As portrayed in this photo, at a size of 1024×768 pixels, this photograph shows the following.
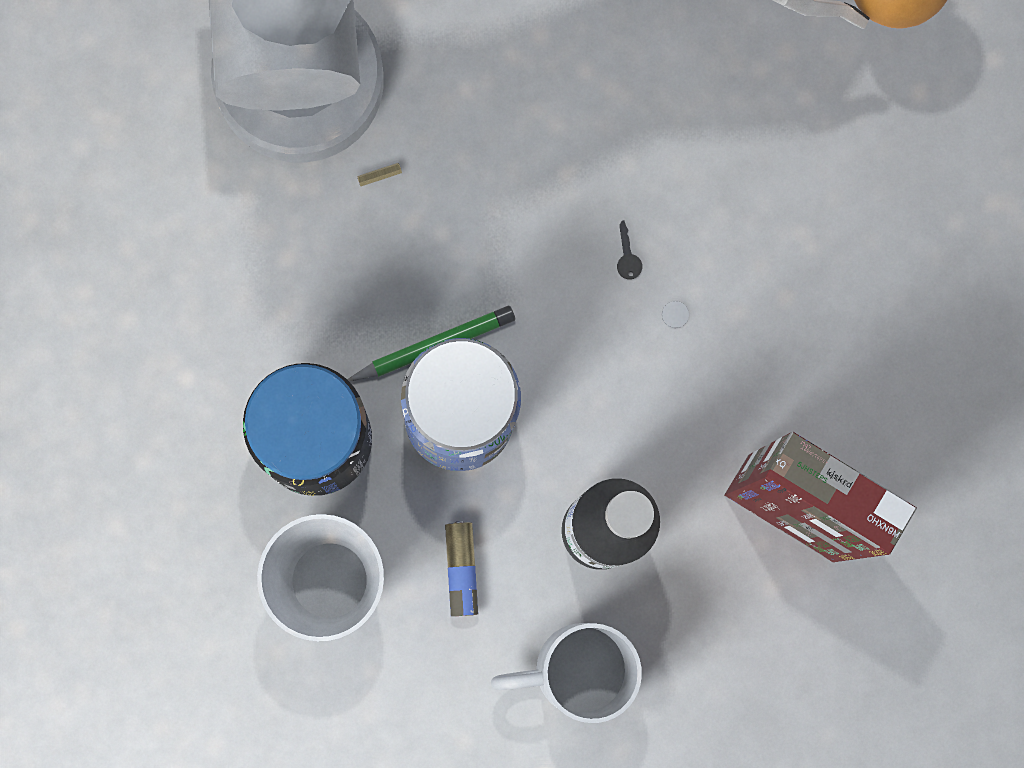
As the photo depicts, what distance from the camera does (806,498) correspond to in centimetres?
124.9

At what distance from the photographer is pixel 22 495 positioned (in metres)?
1.413

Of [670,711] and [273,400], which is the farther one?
[670,711]

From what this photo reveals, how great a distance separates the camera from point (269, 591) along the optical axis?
4.337 ft

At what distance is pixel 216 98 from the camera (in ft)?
4.674

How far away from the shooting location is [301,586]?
140.8 cm

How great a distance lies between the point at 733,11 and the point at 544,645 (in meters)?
0.525

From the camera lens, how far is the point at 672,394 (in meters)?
1.441

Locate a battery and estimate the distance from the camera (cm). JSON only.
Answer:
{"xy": [461, 569], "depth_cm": 139.7}

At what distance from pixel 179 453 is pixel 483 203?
30.5cm

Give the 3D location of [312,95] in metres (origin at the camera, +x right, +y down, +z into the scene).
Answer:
(-0.141, -0.204, 1.310)

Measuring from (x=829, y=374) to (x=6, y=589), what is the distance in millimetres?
653

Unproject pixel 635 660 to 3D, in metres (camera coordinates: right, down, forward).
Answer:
(0.088, 0.197, 1.321)

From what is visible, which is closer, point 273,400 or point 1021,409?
point 273,400

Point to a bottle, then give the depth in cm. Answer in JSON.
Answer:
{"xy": [611, 524], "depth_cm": 119.6}

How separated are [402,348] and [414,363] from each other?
13.5 centimetres

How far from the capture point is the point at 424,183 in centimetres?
145.5

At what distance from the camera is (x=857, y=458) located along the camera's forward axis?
1.441 meters

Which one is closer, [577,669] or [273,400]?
[273,400]
